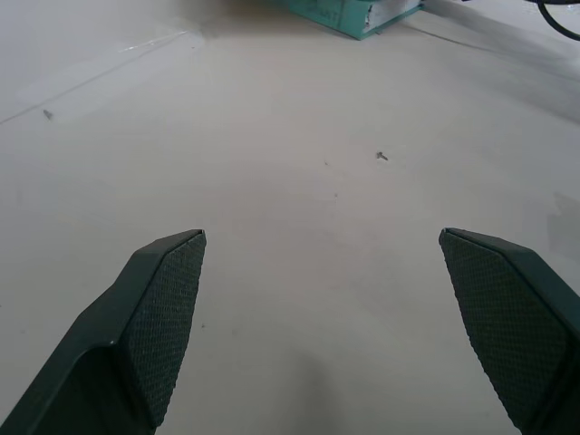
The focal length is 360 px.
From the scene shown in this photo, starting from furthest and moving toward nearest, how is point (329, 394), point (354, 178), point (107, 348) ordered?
point (354, 178)
point (329, 394)
point (107, 348)

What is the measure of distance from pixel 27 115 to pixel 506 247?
9.44 inches

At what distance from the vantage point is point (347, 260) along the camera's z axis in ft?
0.517

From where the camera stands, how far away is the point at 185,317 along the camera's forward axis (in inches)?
3.32

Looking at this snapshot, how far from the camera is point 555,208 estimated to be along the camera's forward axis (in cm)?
20.3

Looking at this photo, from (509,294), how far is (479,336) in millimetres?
16

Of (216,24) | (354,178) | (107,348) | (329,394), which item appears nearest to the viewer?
(107,348)

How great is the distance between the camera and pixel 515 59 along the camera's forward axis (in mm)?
344

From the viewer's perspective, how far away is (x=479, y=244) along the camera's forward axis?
0.277ft

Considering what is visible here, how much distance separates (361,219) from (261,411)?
100mm

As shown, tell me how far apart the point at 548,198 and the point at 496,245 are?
0.168 metres

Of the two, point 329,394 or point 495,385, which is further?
point 329,394

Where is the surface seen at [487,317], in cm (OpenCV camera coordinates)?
(4.4, 2.2, 7.9)

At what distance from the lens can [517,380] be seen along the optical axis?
2.71 inches

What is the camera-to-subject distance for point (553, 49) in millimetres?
377

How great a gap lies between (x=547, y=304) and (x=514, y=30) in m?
0.457

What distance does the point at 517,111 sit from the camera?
0.904 feet

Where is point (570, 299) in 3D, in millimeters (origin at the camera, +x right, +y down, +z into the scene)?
(50, 14, 63)

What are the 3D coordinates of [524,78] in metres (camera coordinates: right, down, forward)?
(0.212, -0.127, 0.319)

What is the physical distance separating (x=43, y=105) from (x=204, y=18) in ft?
0.546

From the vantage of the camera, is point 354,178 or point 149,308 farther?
point 354,178

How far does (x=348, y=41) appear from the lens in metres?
0.314

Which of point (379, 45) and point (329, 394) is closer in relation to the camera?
point (329, 394)
